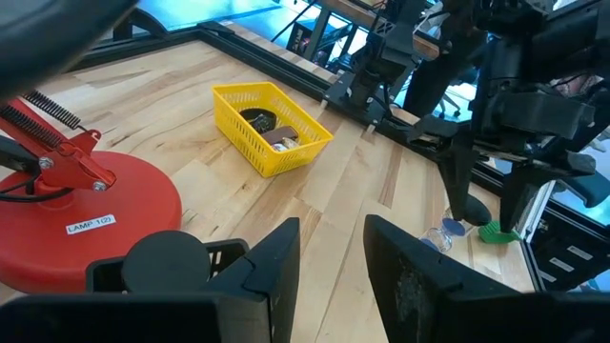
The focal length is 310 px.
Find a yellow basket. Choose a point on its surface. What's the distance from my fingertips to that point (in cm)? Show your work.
Where the fingertips would meet: at (335, 228), depth ≈ 11.0 cm
Yellow basket: at (238, 96), depth ≈ 46.3 cm
Ahead = object depth - fingertip depth = 46.3 - 11.0 = 35.3 cm
Right of the fingertips ≈ -11.3 cm
Down from the fingertips ≈ -13.6 cm
Total distance = sqrt(ahead^2 + right^2 + down^2) = sqrt(35.3^2 + (-11.3)^2 + (-13.6)^2) = 39.5 cm
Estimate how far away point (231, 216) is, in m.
0.344
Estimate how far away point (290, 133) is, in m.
0.464
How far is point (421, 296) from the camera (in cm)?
6.5
